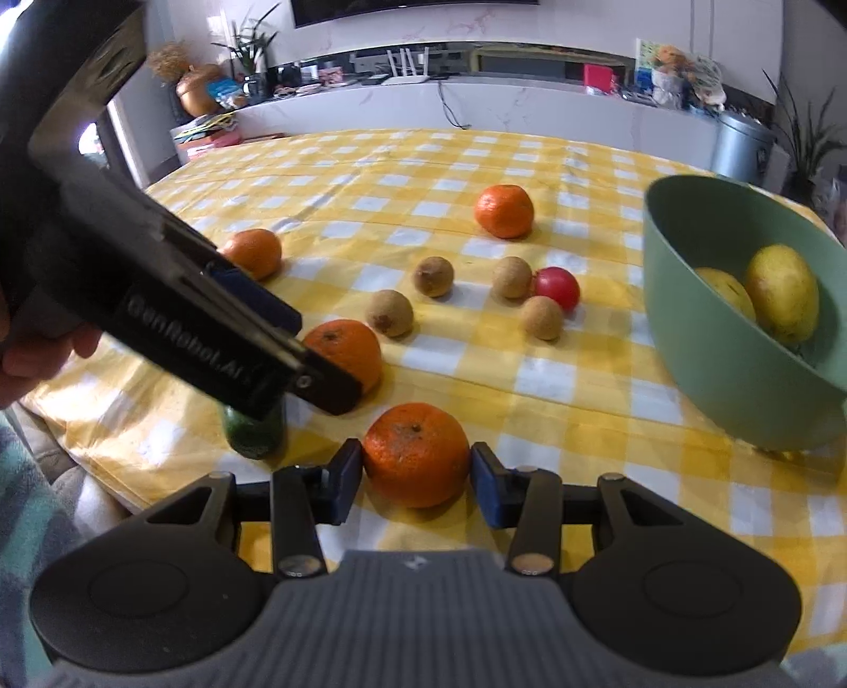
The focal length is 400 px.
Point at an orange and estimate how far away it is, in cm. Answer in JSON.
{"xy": [416, 453], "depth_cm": 12.6}
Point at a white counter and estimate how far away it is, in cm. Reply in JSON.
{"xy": [477, 106], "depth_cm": 141.6}
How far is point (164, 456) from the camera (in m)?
0.181
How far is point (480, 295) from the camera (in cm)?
24.8
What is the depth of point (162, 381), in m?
0.223
